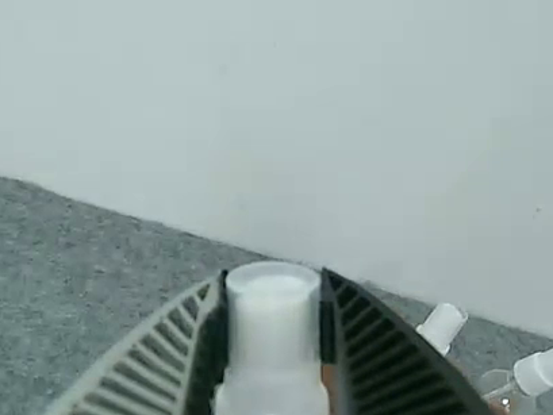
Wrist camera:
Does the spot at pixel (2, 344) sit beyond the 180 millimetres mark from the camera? yep
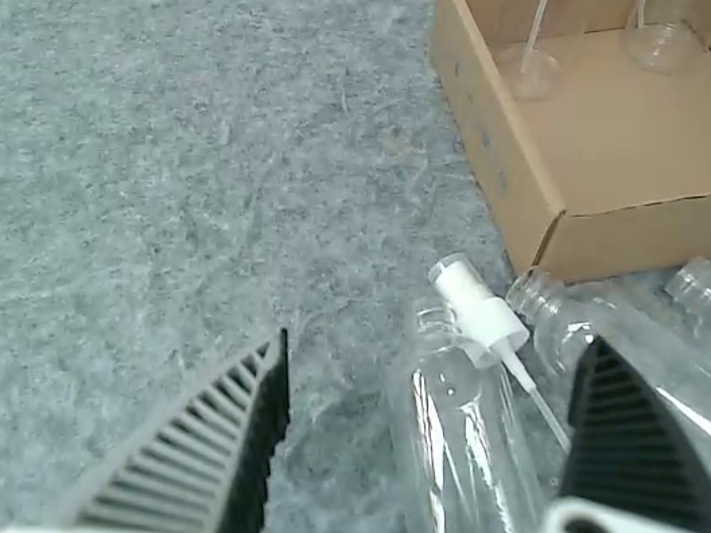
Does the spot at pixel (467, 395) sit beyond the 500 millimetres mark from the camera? nope
